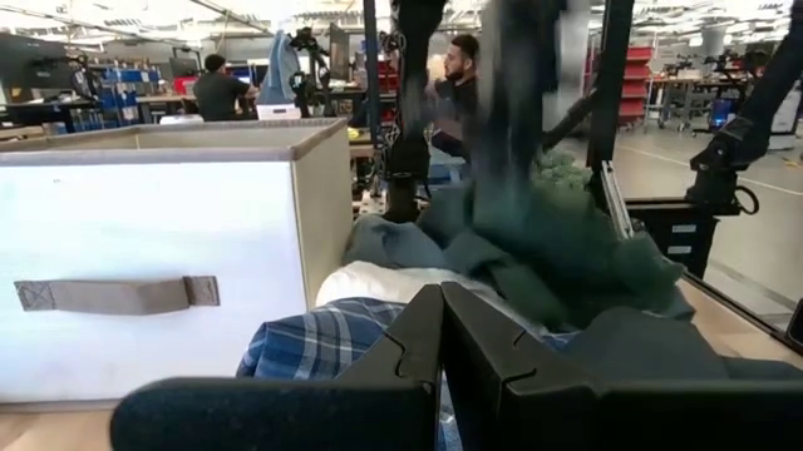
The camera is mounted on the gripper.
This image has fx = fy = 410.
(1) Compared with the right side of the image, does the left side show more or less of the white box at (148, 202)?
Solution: More.
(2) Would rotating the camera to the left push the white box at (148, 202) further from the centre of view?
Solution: No.
